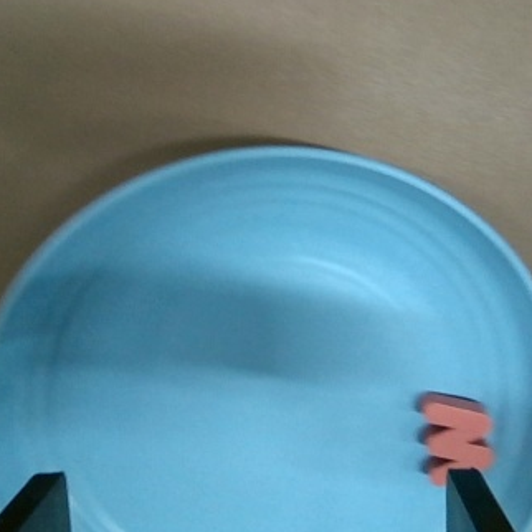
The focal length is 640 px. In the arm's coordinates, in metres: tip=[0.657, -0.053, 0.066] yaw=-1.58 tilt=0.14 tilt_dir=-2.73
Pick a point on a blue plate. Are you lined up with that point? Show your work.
Blue plate: pixel (218, 349)
Spot straight below the gripper: (257, 367)
Gap right in the picture: about -0.014 m
Gap up in the picture: about 0.007 m
Picture right, in the arm's axes = (cos(yaw), sin(yaw)) = (cos(-1.58), sin(-1.58)) = (-0.009, -1.000)
Picture up, in the arm's axes = (-sin(yaw), cos(yaw)) = (1.000, -0.009)
Move = gap right * picture right + gap up * picture up = -0.014 * (-0.009, -1.000) + 0.007 * (1.000, -0.009) = (0.007, 0.014) m
Target = tip + move = (0.657, -0.053) + (0.007, 0.014) = (0.664, -0.039) m
Length of the move = sqrt(0.007^2 + 0.014^2) = 0.016 m
Lined up (within 0.02 m)? 0.016 < 0.02, so yes
